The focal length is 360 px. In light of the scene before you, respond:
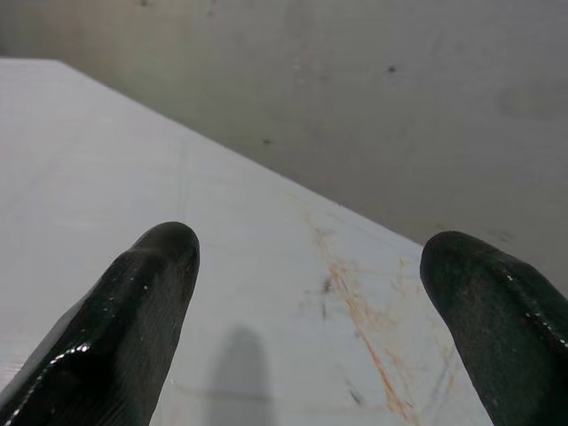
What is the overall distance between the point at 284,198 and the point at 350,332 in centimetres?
16.3

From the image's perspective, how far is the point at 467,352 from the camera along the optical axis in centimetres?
8.3

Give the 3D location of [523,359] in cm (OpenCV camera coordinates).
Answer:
(4.2, 2.7, 6.5)

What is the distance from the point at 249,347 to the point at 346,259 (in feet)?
0.362

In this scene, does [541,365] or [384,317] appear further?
[384,317]

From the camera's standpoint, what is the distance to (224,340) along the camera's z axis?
0.187 metres

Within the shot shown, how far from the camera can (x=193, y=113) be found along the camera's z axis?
0.839 m

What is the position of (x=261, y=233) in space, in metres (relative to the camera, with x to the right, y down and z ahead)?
(-0.023, 0.018, 0.285)

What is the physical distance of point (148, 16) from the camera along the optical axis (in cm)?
81.6

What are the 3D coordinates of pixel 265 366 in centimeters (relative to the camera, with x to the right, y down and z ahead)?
(-1.2, 7.7, 17.8)

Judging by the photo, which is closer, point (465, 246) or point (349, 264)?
point (465, 246)

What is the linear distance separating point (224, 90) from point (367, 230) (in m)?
0.605

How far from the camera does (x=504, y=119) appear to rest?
427 millimetres

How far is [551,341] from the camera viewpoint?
6.0cm

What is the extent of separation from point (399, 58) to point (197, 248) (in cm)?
46.8

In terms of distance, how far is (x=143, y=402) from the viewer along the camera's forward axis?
0.068 meters

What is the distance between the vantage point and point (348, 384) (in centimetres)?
17.5

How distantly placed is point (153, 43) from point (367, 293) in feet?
2.707

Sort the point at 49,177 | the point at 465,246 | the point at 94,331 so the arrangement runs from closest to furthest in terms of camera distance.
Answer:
the point at 94,331, the point at 465,246, the point at 49,177

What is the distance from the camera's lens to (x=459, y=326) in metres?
0.086

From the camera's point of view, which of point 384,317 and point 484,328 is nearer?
point 484,328

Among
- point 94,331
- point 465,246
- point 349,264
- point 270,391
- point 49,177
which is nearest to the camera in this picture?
point 94,331

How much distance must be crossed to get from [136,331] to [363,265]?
21.9 cm
